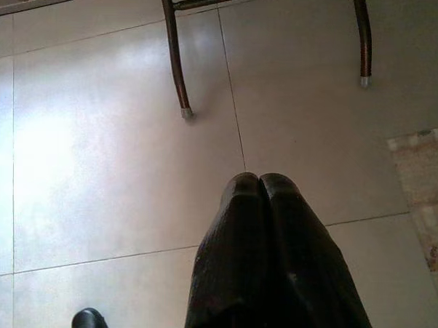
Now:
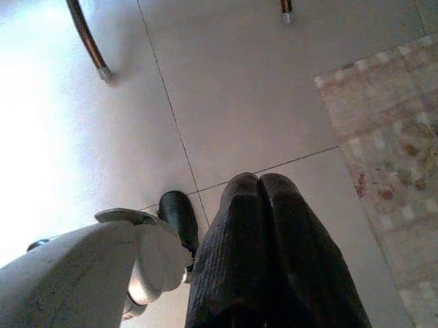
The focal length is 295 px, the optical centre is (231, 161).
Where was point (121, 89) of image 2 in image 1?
[199, 128]
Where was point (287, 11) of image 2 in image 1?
[365, 75]
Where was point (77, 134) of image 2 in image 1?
[152, 164]
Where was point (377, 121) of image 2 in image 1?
out of view
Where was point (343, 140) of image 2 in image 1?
[414, 206]
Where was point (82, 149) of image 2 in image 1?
[154, 179]
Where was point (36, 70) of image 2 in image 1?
[127, 104]
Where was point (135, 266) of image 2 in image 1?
hidden
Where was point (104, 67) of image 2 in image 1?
[187, 107]
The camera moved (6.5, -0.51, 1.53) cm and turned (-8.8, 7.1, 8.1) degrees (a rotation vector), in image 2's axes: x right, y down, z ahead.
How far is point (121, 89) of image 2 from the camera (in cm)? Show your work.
Same point in image 1: (199, 128)
Lens distortion: small
Corrected for the turn = (199, 128) rotated by (8.8, -7.1, -8.1) degrees = (152, 88)
Disparity in x = 152 - 121 = 31 px
Pixels from centre = 152 - 231 = -79 px
Depth = (focal length * move right - pixels from centre * move ahead) / disparity = (295 * 6.5 - (-79) * 1.53) / 31 = (1917.5 - (-120.87)) / 31 = 2038.37 / 31 = 65.8 cm
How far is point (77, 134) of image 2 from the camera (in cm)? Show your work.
Same point in image 1: (152, 164)
Lens distortion: small
Corrected for the turn = (152, 164) rotated by (8.8, -7.1, -8.1) degrees = (109, 132)
Disparity in x = 109 - 77 = 32 px
Pixels from centre = 109 - 231 = -122 px
Depth = (focal length * move right - pixels from centre * move ahead) / disparity = (295 * 6.5 - (-122) * 1.53) / 32 = (1917.5 - (-186.66)) / 32 = 2104.16 / 32 = 65.8 cm
